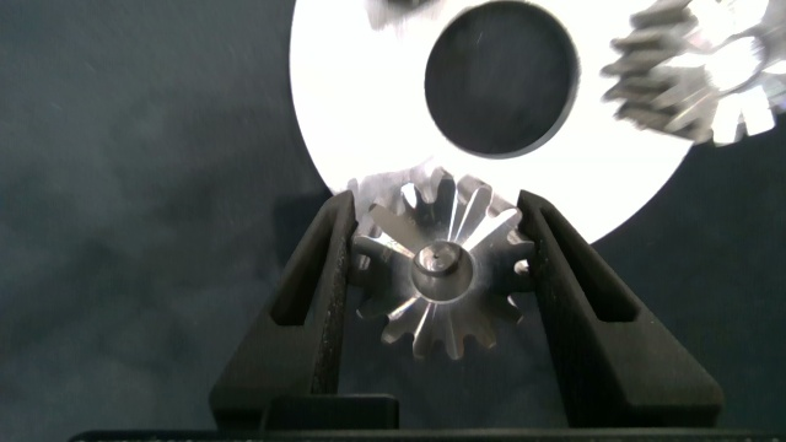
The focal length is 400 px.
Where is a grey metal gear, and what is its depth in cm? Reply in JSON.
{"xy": [446, 249], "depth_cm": 10.3}
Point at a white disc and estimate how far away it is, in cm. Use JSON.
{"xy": [598, 170], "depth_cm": 13.8}
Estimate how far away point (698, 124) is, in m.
0.10
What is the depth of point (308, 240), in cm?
9.6
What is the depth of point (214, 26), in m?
0.13
